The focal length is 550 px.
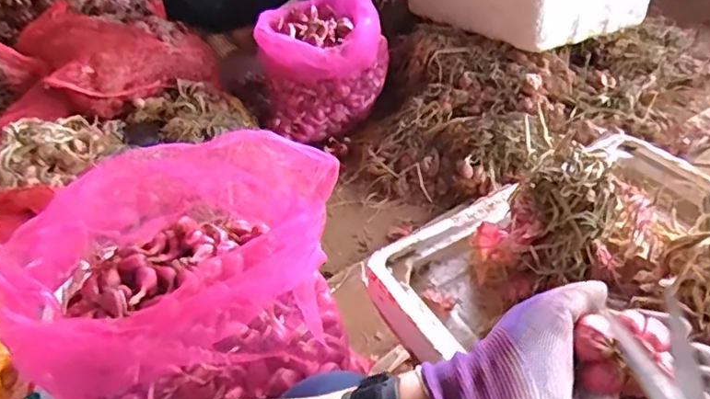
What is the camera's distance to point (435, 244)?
588 millimetres

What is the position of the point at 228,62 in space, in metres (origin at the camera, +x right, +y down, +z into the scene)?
(-0.386, -0.420, 1.685)

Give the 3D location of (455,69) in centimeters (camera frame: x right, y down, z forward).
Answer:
(25.3, -32.8, 136.0)

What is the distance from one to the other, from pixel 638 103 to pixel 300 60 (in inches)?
32.58

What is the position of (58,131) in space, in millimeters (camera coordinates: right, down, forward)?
(-613, -143, 1154)

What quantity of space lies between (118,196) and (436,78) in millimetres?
954

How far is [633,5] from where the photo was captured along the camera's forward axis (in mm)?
1385

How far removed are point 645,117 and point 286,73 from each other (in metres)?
0.88

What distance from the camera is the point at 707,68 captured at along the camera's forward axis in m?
1.50

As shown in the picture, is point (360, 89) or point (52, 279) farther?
point (360, 89)

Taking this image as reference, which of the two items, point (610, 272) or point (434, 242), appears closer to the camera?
point (610, 272)

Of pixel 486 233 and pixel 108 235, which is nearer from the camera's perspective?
pixel 486 233

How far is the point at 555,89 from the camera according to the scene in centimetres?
131.7

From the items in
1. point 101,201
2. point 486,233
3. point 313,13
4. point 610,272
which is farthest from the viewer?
point 313,13

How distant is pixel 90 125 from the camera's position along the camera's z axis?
126.6 centimetres

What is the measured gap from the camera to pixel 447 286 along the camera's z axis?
57.0 cm

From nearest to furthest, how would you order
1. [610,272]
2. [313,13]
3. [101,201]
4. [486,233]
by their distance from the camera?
[610,272]
[486,233]
[101,201]
[313,13]

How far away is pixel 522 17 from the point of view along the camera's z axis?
4.271 feet

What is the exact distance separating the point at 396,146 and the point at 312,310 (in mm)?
849

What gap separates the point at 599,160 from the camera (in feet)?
1.63

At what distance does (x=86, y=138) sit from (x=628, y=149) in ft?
3.47

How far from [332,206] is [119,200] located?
0.70 meters

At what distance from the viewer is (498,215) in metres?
0.62
